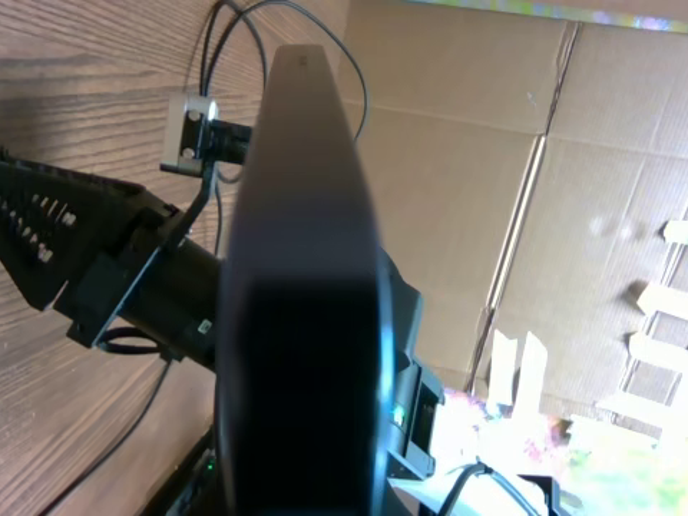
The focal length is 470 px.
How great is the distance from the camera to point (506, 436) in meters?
1.134

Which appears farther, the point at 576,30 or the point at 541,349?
the point at 541,349

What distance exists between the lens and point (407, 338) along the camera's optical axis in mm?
210

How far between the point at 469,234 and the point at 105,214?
0.914m

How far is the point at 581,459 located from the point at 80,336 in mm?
1210

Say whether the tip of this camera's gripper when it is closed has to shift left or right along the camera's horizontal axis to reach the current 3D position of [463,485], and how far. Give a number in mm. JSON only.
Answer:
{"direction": "right", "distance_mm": 89}

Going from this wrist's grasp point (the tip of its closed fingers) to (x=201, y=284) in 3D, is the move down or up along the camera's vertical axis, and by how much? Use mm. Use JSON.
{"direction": "up", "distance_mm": 20}

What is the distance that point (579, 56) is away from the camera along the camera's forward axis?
3.010ft

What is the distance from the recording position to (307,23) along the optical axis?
28.72 inches

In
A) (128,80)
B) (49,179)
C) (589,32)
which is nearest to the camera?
(49,179)

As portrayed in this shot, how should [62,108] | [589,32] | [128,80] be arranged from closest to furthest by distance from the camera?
[62,108] < [128,80] < [589,32]

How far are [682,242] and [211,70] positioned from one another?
963 mm

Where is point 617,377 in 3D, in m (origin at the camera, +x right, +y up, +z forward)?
(0.593, -0.261, 1.056)

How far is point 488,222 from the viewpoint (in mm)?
1022

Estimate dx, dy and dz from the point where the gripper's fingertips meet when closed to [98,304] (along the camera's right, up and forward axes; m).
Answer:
(-0.103, 0.013, 0.109)

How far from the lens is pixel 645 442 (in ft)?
3.539

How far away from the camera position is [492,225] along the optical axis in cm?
102.1

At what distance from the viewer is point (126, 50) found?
1.094 ft

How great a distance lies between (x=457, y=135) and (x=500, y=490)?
0.772 m

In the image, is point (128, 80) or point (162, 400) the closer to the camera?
point (128, 80)

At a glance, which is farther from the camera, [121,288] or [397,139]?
[397,139]

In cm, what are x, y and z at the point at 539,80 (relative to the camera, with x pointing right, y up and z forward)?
(38.1, 34.7, 94.0)

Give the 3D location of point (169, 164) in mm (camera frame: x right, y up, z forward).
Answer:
(-87, 47, 227)

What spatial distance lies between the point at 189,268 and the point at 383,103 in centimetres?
85.2

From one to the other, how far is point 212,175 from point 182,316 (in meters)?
0.073

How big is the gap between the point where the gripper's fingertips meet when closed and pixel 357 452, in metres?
0.048

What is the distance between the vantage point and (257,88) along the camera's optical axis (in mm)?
591
